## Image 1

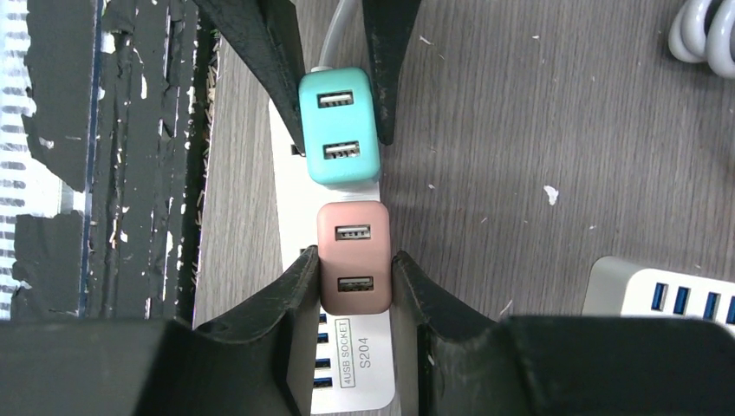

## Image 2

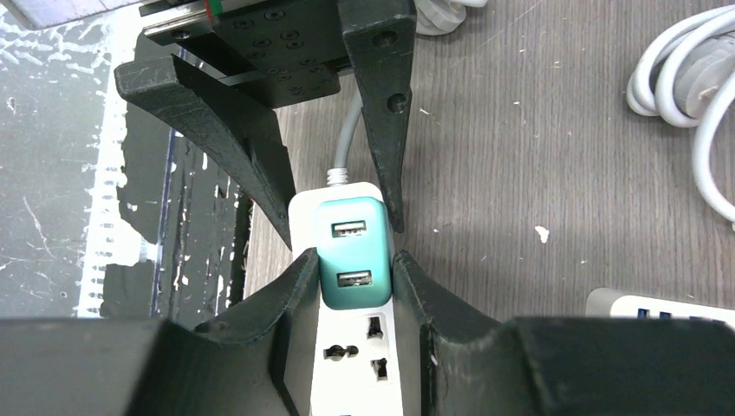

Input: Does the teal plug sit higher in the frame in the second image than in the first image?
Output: no
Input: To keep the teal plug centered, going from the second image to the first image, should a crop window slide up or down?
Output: up
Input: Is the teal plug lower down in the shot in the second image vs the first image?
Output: yes
